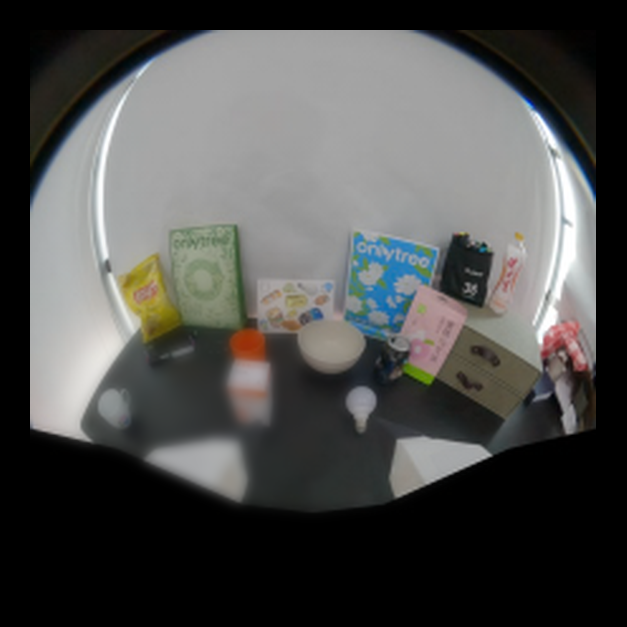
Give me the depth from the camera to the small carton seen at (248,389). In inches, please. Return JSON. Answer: {"estimate_in": 12.1}
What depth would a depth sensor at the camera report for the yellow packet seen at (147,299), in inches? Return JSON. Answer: {"estimate_in": 19.8}
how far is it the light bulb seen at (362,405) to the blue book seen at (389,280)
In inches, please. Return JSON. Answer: {"estimate_in": 11.7}
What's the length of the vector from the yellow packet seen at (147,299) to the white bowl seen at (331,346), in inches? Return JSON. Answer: {"estimate_in": 21.3}
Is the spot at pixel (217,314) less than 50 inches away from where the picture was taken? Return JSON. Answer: {"estimate": true}
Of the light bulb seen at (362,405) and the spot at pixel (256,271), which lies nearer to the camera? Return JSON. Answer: {"estimate": "light bulb seen at (362,405)"}
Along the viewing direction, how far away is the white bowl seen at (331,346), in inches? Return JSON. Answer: {"estimate_in": 21.5}
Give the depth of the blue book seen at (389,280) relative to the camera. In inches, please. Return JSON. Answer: {"estimate_in": 20.0}
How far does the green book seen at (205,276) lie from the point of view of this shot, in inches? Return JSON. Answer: {"estimate_in": 20.9}
